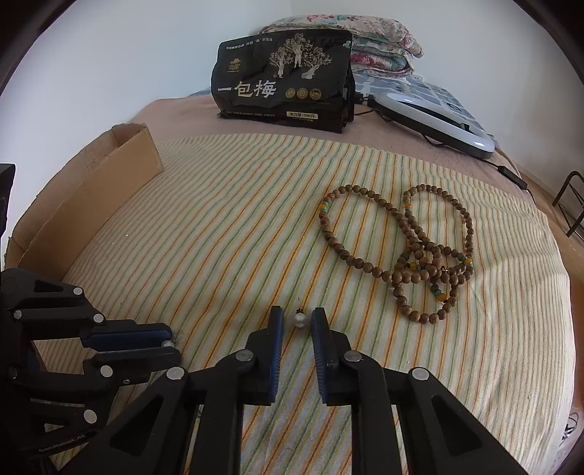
Input: Is the spot at column 369, row 114 nearer the camera than the black snack bag at column 285, row 77, or is it the reverse?
Output: black snack bag at column 285, row 77
Input: Work out how far the black snack bag at column 285, row 77 is from the spot at column 156, row 103. (Unit: inches) Roughly is fine.
Output: 20
Input: how far away is the spot at column 206, row 76 from the camera in this shot
(Unit: inches) Roughly is fine.
Output: 25
Input: The spot at column 262, row 168 is how far from the camera (inches)? Roughly is fine.
Output: 8
Input: how far away is the spot at column 125, row 122 from the camera in this shot
(Unit: inches) Roughly is fine.
Output: 17
Input: is the spot at column 262, row 121 further away than 8 inches from cam
Write 1 for yes and 0 for no.
Output: 1
Input: How far away from the viewer does the spot at column 156, row 103 sit (inches)? Roughly is fine.
Output: 19
Input: Can you tell how far the spot at column 227, row 74 is from the camera (inches)? Roughly is fine.
Output: 11
